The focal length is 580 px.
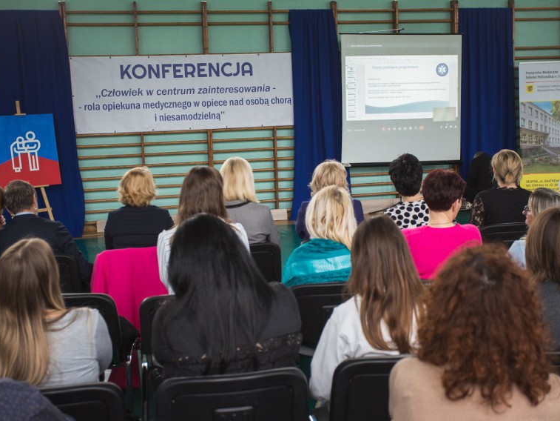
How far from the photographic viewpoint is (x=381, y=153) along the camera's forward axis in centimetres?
889

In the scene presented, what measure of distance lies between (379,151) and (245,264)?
24.1 feet

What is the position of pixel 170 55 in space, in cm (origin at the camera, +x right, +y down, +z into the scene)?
(-156, -221, 822)

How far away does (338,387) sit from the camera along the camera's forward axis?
1732 mm

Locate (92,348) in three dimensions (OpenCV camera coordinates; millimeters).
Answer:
(-629, 463, 1932)

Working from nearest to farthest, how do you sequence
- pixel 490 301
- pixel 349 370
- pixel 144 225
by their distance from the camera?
pixel 490 301, pixel 349 370, pixel 144 225

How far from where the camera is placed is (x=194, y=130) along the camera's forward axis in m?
8.49

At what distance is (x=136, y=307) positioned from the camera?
335 centimetres

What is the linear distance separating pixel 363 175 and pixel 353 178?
0.18 metres

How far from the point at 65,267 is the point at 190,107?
17.4 feet

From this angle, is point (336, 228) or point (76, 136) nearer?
point (336, 228)

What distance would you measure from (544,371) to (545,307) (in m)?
0.85

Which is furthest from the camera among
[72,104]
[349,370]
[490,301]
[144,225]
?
[72,104]

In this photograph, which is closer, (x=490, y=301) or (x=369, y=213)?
(x=490, y=301)

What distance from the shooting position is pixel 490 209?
13.7 feet

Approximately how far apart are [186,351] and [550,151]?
8.82 metres

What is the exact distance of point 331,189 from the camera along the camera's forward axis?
2.89m

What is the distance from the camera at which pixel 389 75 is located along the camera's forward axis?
8.63m

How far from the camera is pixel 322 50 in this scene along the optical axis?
8.56 meters

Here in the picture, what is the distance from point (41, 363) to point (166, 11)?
7300 millimetres

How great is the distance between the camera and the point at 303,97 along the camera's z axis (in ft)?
28.3

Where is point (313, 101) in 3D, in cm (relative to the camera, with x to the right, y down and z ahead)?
(50, -162, 862)

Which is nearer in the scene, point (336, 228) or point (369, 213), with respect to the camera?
point (336, 228)
